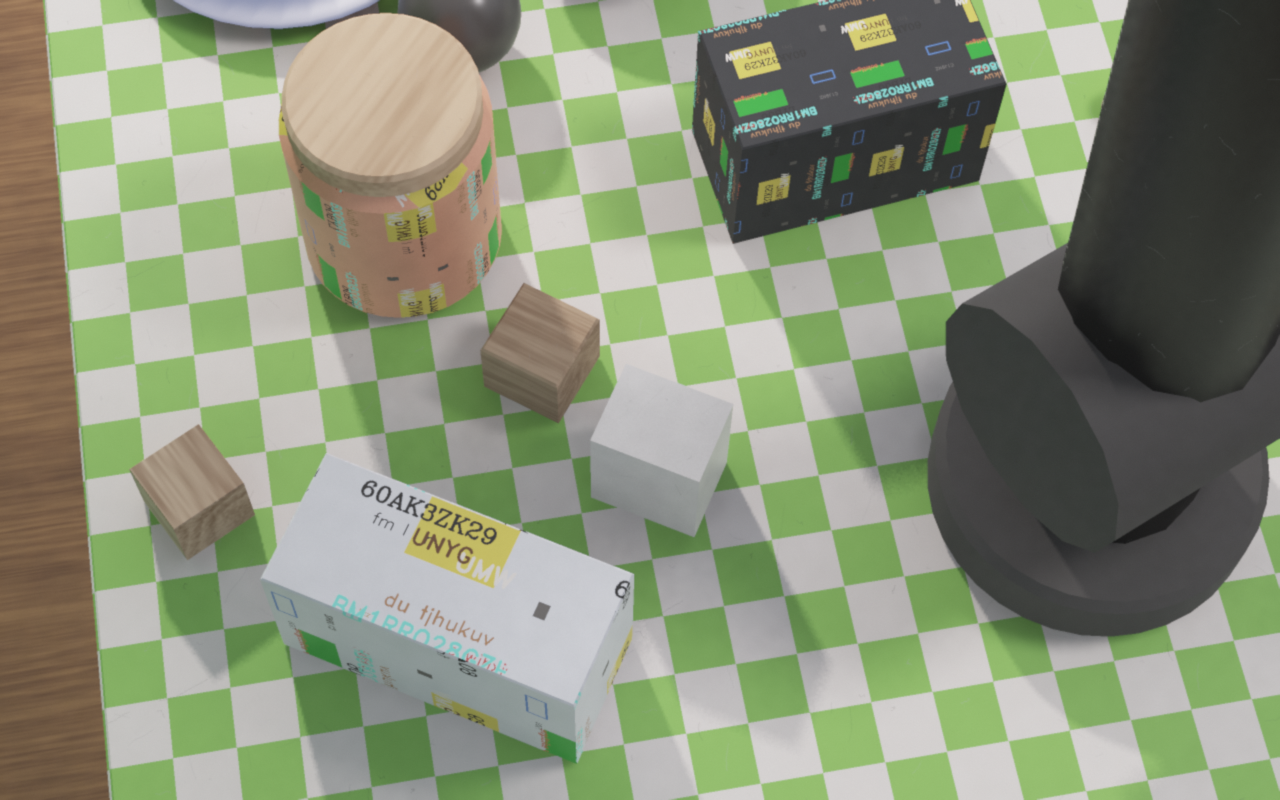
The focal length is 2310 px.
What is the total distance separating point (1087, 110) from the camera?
1077mm

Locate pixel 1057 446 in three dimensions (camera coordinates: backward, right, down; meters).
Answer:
(-0.852, 0.154, 0.017)

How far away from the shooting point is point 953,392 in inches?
38.40

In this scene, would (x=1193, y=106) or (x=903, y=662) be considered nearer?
(x=1193, y=106)

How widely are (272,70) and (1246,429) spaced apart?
0.49 meters

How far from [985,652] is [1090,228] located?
241 millimetres

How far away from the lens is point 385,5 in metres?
1.10

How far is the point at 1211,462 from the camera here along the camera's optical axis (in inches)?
33.38

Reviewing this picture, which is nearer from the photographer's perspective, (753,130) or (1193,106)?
(1193,106)

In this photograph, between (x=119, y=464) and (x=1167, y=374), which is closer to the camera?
(x=1167, y=374)

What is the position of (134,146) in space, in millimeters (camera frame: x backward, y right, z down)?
(-1061, -232, -117)

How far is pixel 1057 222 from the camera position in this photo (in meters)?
1.05

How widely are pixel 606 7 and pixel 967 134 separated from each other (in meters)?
0.19

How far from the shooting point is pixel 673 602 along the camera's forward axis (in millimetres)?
969

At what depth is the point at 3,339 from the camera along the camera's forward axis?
173.9 cm

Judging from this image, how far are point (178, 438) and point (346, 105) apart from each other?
0.512 ft

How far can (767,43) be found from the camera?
992 mm
